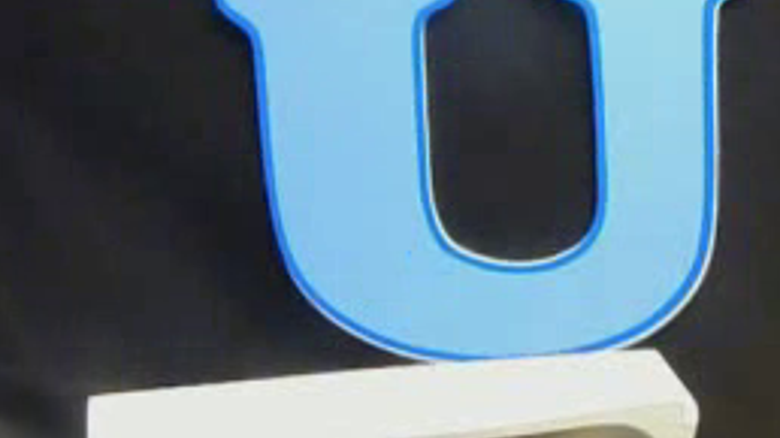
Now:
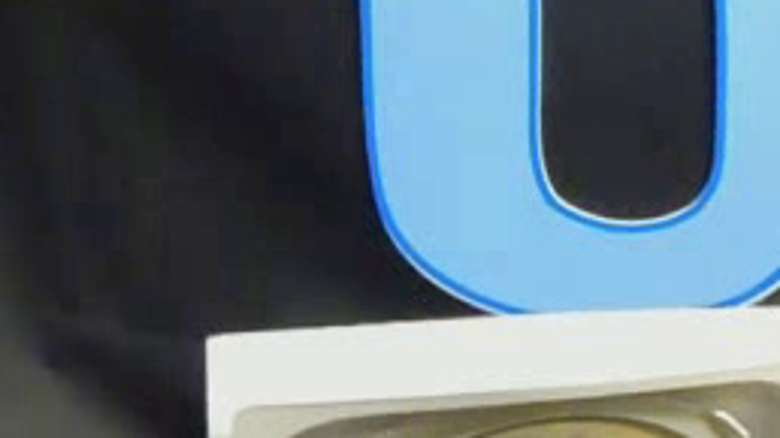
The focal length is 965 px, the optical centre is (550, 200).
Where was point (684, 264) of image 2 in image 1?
[574, 303]
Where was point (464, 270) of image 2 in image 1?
[367, 313]
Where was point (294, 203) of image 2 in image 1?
[205, 254]
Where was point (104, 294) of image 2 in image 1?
[35, 344]
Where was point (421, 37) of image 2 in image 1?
[313, 93]
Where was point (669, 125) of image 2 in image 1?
[555, 169]
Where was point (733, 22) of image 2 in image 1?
[608, 68]
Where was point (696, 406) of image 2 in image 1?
out of view
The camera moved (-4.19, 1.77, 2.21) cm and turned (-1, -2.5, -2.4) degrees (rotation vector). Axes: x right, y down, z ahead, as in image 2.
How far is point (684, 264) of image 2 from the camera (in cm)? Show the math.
Match in image 1: (574, 303)
Lens distortion: too large to triangulate
Depth ≈ 57.8 cm
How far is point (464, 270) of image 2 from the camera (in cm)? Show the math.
Match in image 1: (367, 313)
Lens distortion: too large to triangulate
Depth ≈ 60.8 cm
